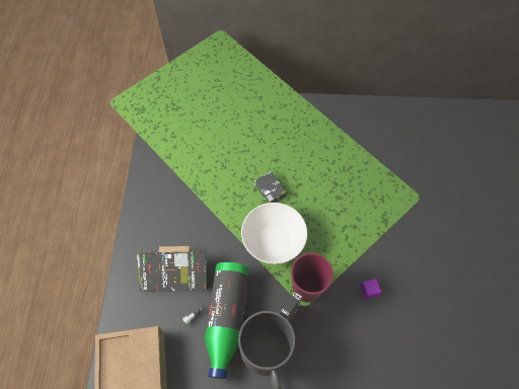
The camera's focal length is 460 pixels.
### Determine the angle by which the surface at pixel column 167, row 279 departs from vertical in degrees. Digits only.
51

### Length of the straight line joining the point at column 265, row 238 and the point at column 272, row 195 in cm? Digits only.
9.0

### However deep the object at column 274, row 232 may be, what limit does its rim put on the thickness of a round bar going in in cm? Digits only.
12.0

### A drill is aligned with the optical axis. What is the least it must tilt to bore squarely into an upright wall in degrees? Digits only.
63

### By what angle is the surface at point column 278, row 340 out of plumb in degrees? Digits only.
90

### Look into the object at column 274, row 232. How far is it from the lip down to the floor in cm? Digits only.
4.5

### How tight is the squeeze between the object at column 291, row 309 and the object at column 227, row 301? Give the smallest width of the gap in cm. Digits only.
6.4

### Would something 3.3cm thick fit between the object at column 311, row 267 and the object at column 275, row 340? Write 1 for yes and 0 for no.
1

